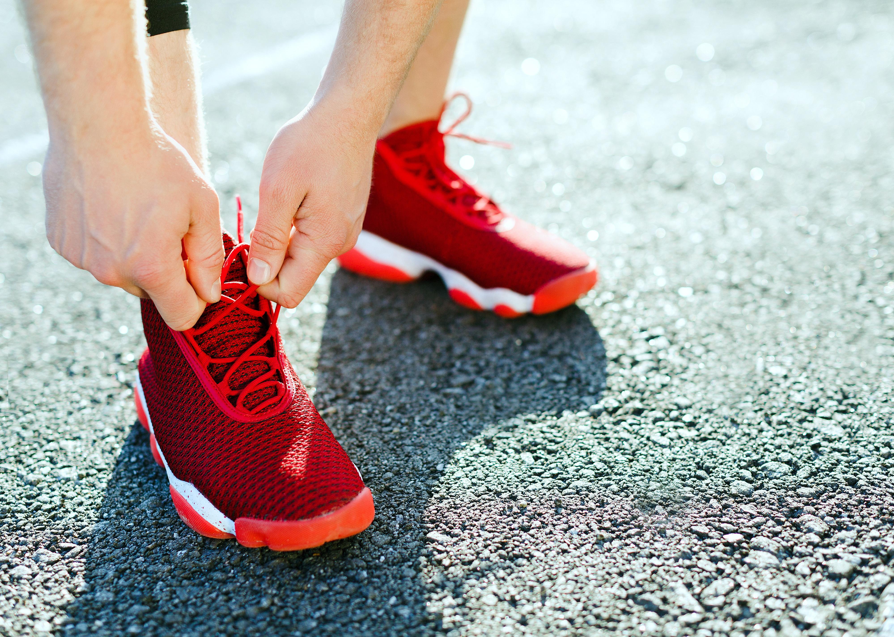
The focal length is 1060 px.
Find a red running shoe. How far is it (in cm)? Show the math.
Position in the image: (244, 427)
Opposite edges: (150, 301), (308, 548)
Size in the image = √((308 - 150)² + (548 - 301)²) = 293 px
Real size ≈ 22.7 cm
Depth = focal length × real size / size in the image = 1060 × 22.7 / 293 = 82.1 cm
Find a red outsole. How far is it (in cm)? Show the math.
Position in the image: (542, 296)
Opposite edges: (341, 265), (587, 292)
Size in the image = √((587 - 341)² + (292 - 265)²) = 247 px
Real size ≈ 24.2 cm
Depth = focal length × real size / size in the image = 1060 × 24.2 / 247 = 103.9 cm
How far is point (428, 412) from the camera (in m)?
0.943
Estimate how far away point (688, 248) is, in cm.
117.5
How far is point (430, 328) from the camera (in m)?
1.066
